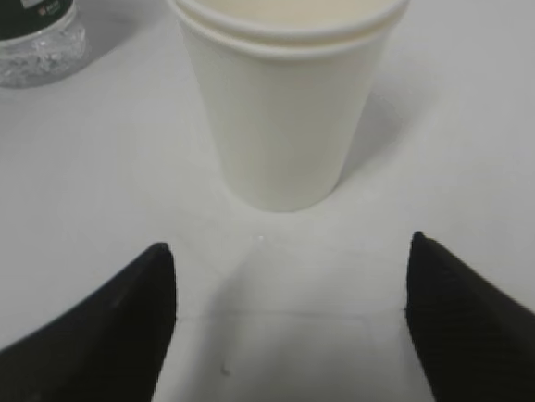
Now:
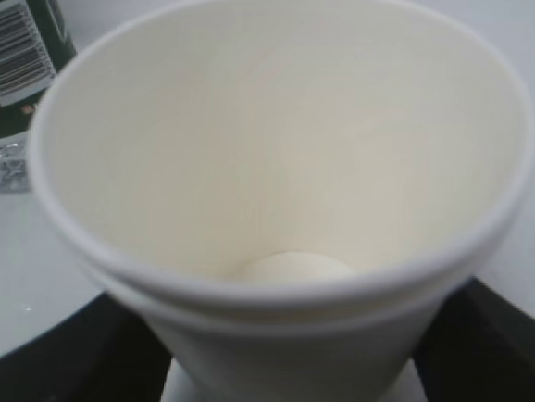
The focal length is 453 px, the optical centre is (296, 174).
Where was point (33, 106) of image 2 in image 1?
[46, 8]
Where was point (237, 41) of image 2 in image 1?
out of view
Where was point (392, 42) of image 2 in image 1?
out of view
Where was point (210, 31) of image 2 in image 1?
out of view
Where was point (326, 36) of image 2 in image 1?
out of view
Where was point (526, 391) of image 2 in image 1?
on the gripper
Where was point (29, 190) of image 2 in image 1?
[37, 87]
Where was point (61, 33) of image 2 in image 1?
out of view
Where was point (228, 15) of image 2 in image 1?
out of view
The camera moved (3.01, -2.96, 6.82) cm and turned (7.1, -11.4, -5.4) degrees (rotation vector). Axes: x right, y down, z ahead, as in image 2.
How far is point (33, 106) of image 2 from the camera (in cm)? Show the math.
In image 1: (46, 8)
Lens distortion: small
Corrected for the turn = (46, 8) rotated by (-7.1, 11.4, 5.4) degrees = (172, 63)
Disparity in x = 172 - 33 = 139 px
Pixels from centre = 172 - 296 = -124 px
Depth = (focal length · move right - pixels from centre · move ahead) / disparity = (453 · 3.01 - (-124) · 6.82) / 139 = (1363.53 - (-845.68)) / 139 = 2209.21 / 139 = 15.9 cm
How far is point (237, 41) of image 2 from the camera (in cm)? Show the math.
In image 1: out of view, so can't triangulate
Depth ≈ 10.1 cm
